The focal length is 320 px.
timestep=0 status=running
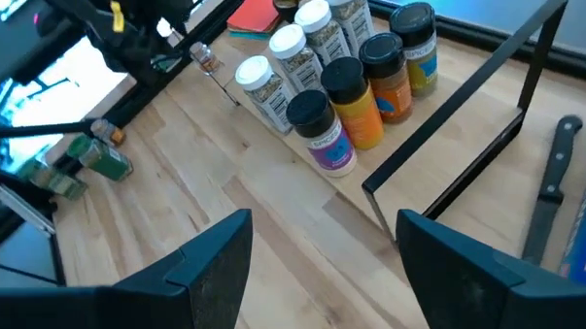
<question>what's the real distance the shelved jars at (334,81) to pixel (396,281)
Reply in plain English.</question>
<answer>The distance of the shelved jars at (334,81) from pixel (396,281) is about 9 inches.</answer>
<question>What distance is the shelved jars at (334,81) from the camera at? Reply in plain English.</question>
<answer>The shelved jars at (334,81) lie at roughly 12 inches from the camera.</answer>
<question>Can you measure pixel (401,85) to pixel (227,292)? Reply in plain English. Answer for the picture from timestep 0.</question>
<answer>Between pixel (401,85) and pixel (227,292), the distance is 12 inches.</answer>
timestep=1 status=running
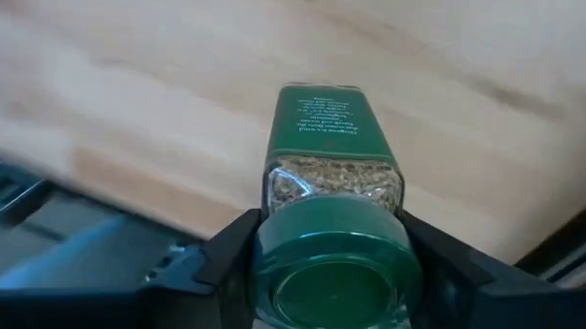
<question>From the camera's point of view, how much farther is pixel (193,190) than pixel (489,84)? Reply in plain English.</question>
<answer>Relative to the camera, pixel (193,190) is deeper than pixel (489,84) by 4 inches.</answer>
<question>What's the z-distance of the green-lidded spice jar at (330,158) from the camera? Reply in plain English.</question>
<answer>From the look of it, the green-lidded spice jar at (330,158) is 4 inches from the camera.</answer>
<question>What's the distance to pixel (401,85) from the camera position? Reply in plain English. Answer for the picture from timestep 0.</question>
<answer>Seen from the camera, pixel (401,85) lies at a depth of 13 inches.</answer>
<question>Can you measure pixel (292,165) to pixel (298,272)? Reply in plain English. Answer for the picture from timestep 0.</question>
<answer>The distance from pixel (292,165) to pixel (298,272) is 6 inches.</answer>
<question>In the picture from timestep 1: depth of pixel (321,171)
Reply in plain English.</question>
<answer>Relative to the camera, pixel (321,171) sits at a depth of 4 inches.</answer>
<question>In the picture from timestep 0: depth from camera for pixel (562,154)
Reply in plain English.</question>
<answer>The picture puts pixel (562,154) at a depth of 13 inches.</answer>
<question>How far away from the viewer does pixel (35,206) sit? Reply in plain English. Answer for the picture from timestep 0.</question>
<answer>The camera sees pixel (35,206) at a depth of 27 inches.</answer>
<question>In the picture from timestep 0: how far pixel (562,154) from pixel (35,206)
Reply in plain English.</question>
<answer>The segment joining pixel (562,154) and pixel (35,206) has a length of 36 inches.</answer>
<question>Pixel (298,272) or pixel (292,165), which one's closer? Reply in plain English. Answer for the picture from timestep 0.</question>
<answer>The nearer to the camera, of pixel (292,165) and pixel (298,272), is pixel (298,272).</answer>
